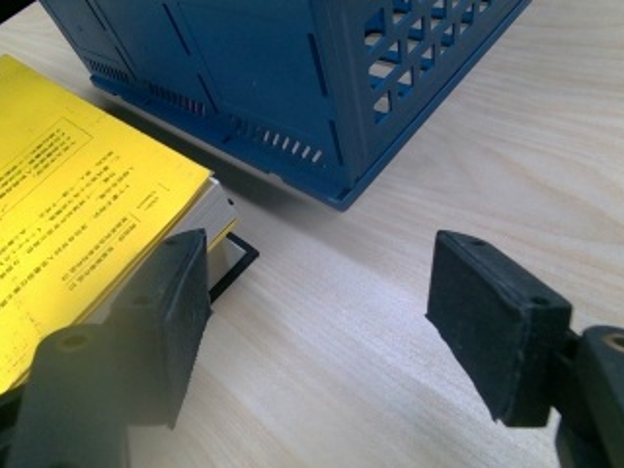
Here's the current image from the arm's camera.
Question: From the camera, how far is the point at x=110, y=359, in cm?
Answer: Approx. 5.9 centimetres.

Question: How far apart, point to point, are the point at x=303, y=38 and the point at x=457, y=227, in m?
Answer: Approx. 0.096 metres.

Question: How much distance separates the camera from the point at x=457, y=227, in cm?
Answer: Approx. 17.7 centimetres.

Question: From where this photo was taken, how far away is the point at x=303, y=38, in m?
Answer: Approx. 0.136 metres.

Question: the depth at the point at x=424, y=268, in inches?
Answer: Approx. 6.7 inches.

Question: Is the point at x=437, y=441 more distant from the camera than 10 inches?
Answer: No.

